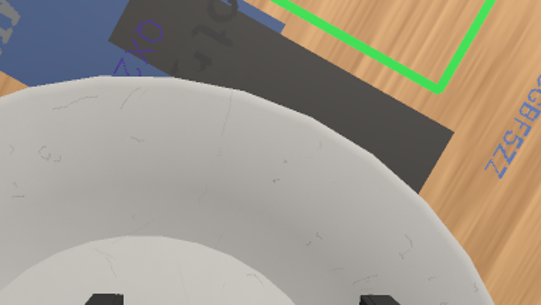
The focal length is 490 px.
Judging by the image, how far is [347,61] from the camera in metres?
0.17

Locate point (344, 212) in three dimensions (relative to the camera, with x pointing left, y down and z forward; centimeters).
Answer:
(-2.2, 1.9, 15.6)

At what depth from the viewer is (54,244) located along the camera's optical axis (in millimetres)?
158

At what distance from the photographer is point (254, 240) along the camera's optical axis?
164 millimetres

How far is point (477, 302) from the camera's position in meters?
0.16

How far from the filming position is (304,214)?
159 millimetres

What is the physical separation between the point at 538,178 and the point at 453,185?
0.03 metres

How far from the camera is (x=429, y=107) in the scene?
0.577 ft

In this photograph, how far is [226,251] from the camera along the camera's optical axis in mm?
166

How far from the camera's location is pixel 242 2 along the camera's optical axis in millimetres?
167

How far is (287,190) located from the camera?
15.6 centimetres

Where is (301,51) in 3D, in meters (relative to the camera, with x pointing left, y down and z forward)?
(-0.010, -0.034, 0.170)

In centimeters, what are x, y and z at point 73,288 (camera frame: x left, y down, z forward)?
(6.7, 4.6, 16.1)
